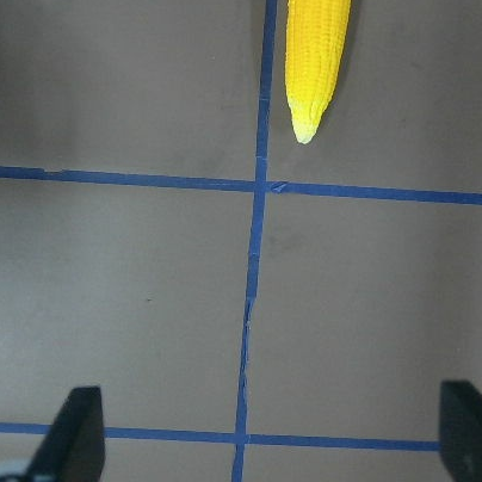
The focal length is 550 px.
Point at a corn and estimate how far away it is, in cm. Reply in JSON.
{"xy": [320, 17], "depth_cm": 43.3}
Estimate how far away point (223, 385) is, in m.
0.52
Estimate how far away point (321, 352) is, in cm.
51.3
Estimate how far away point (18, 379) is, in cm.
50.9
